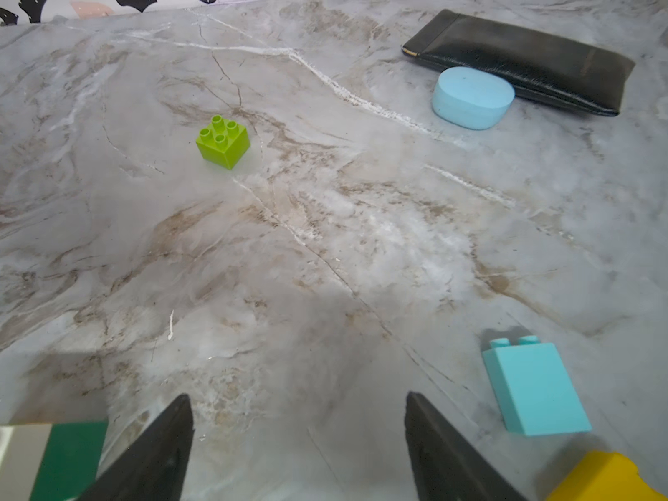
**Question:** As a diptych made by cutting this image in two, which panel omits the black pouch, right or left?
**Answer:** left

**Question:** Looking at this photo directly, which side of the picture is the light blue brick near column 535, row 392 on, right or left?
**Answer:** right

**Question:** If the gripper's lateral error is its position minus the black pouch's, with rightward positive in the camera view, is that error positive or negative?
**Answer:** negative

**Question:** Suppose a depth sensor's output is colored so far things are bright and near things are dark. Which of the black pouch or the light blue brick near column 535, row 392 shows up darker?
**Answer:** the light blue brick

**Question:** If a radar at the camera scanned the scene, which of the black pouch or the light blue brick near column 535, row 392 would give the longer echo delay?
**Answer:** the black pouch

